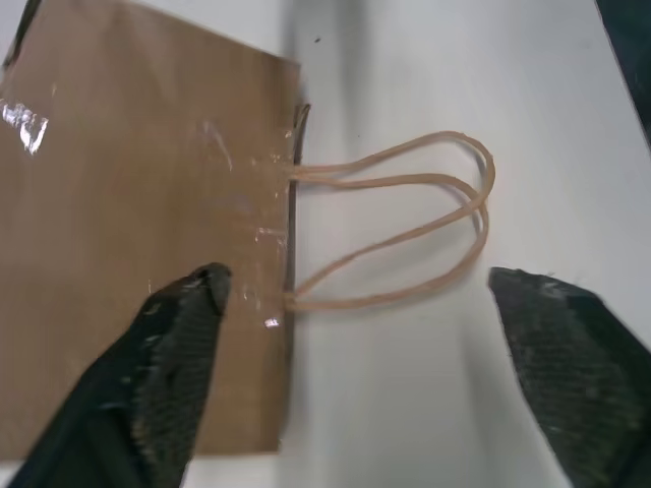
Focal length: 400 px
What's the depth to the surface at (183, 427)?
7.3 cm.
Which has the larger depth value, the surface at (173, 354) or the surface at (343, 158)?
The surface at (343, 158).
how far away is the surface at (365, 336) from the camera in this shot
17.0 cm.
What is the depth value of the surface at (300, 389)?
17.1 cm.
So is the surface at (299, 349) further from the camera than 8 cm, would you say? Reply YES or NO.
YES.
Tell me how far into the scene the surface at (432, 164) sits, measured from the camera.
19.4 cm.
